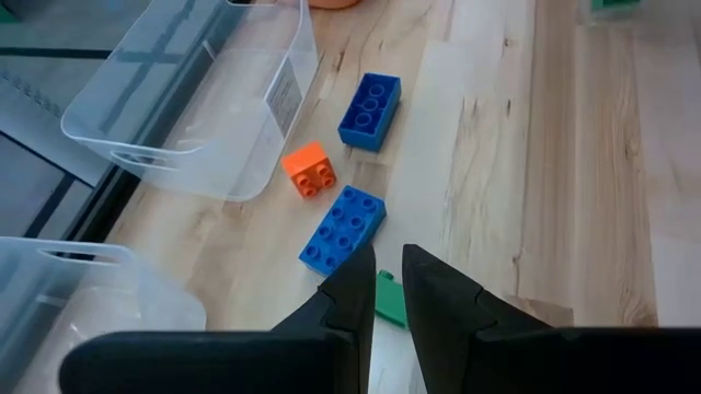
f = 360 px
What distance is pixel x=338, y=319 from the camera at in millimetres? Roughly is fine.
62 millimeters.
Give me the range from the camera to pixel x=438, y=199. Answer in millimetres. Roughly is fine.
266 millimeters.
Need depth of pixel x=446, y=72 from the camera. Answer in millimetres. Roughly is fine.
324 millimeters.
which one closer to camera, pixel x=346, y=135 or pixel x=463, y=337?
Pixel x=463, y=337.
If I'm looking through this camera, how far away is pixel x=165, y=203 in millimetres? Roughly is fine.
308 millimeters.
If you stretched a string from pixel x=438, y=199 straight to pixel x=346, y=135, how long would it be in millimetres? Roughly is fine.
90 millimeters.
What's the camera's distance to pixel x=680, y=59 in millimetres? Roughly is fine.
286 millimeters.
Taking depth into account, what's the distance between pixel x=446, y=72 and pixel x=463, y=337 in millimetres? Roughly is fine.
306 millimeters.
